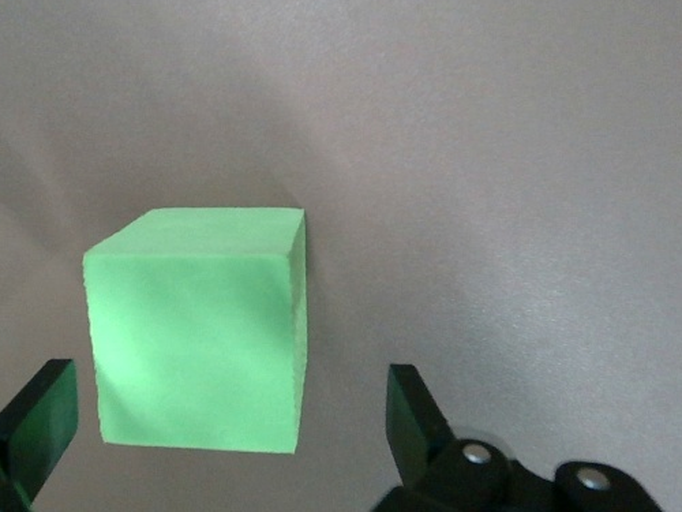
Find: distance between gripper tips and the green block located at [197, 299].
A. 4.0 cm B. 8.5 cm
A

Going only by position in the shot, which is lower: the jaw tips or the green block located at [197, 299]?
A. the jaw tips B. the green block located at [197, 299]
A

